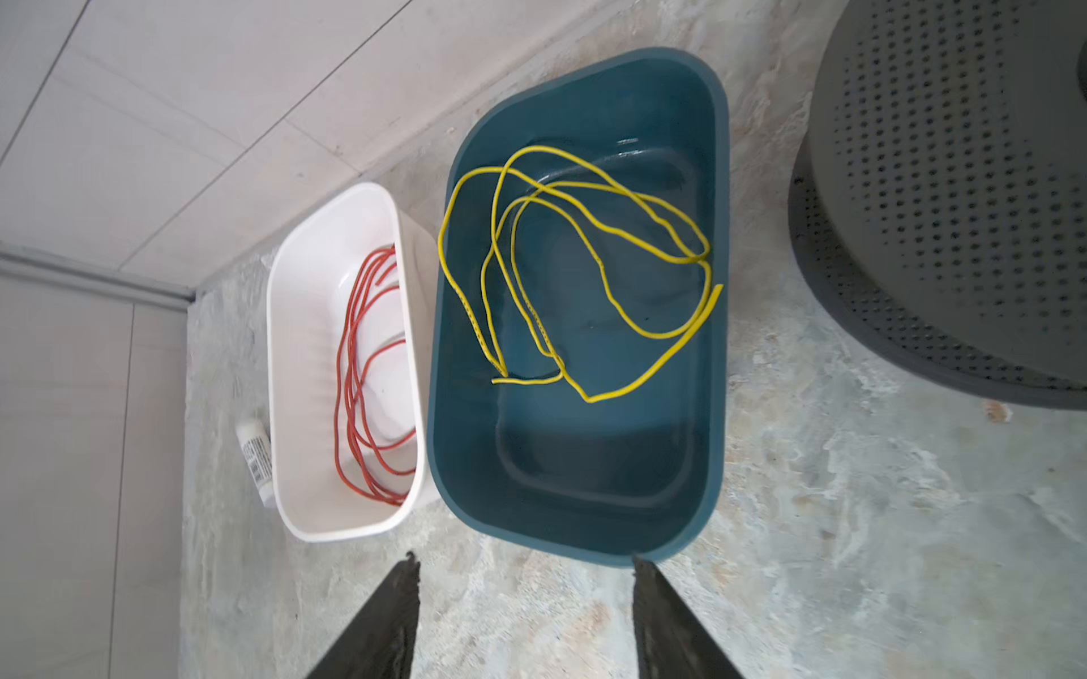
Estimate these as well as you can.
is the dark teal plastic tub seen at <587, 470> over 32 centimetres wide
No
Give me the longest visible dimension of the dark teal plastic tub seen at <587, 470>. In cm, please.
24.6 centimetres
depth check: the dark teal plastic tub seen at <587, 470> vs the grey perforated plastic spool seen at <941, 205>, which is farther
The dark teal plastic tub
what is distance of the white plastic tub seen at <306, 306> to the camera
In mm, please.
366 millimetres
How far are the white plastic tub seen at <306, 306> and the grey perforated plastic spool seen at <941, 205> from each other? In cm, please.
42.4 centimetres
